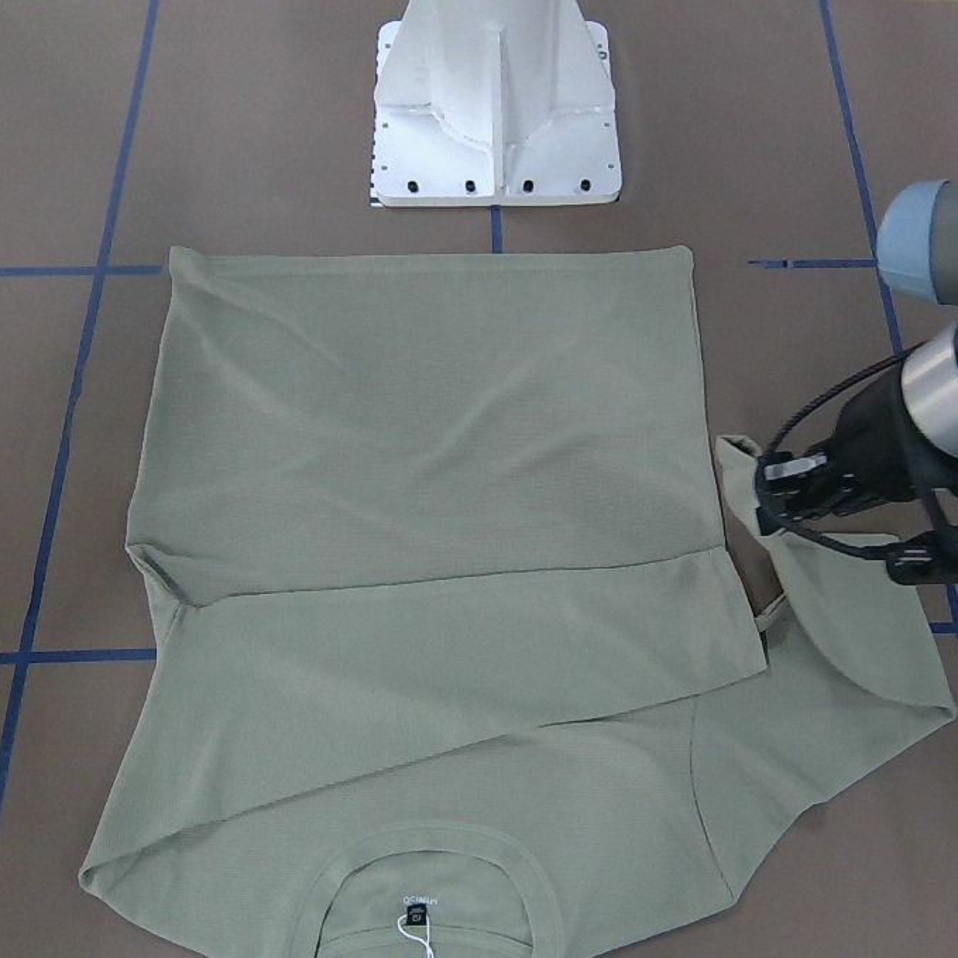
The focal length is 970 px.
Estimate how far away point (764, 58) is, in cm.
114.1
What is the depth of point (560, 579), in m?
0.85
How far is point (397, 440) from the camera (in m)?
0.90
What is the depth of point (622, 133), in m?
1.07
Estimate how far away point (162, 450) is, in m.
0.89
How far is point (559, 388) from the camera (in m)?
0.94
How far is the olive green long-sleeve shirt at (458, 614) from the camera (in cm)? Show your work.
Opposite edges: (154, 623), (763, 605)
Real span ≈ 51.4 cm
Apparent span = √((763 − 154)² + (623 − 605)²) = 609 px
Distance = focal length × real span / apparent span = 970 × 51.4 / 609 = 81.9 cm
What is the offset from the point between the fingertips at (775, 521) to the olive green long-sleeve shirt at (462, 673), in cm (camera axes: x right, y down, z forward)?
-24.1, 12.8, 9.9
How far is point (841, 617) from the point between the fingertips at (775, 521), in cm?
17.5
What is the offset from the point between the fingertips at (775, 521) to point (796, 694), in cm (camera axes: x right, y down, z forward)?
4.0, 14.7, 10.6
